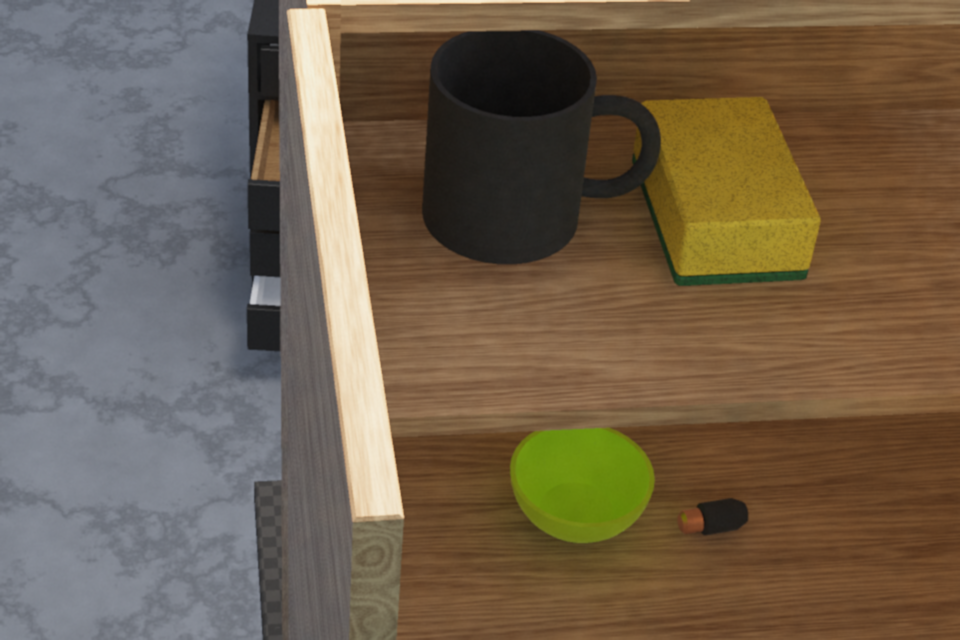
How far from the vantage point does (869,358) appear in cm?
90.1

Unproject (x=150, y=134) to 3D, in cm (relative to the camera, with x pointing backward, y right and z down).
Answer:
(-325.8, -58.1, -32.7)

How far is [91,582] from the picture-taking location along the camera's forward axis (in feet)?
8.199

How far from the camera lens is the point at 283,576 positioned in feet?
4.042

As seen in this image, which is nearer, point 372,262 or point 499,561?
point 372,262

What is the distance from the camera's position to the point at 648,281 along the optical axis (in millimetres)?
933

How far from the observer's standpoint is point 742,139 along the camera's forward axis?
0.962m

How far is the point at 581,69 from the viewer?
0.924 m

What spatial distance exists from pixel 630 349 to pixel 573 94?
0.139 m

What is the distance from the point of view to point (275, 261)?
2654 millimetres

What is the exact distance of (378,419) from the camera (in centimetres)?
53.4

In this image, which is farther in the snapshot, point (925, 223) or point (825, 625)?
point (825, 625)

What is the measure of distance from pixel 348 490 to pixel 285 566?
2.243ft

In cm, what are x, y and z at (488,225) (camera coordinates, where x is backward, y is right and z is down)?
(-91.9, 0.4, -4.7)

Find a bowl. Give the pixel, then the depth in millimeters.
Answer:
[581, 482], 1125 millimeters

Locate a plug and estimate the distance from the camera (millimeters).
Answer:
[714, 517], 1093 millimeters

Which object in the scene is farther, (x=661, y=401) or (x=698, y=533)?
(x=698, y=533)

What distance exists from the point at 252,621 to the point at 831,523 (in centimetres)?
147.1

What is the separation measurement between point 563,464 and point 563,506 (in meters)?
0.028
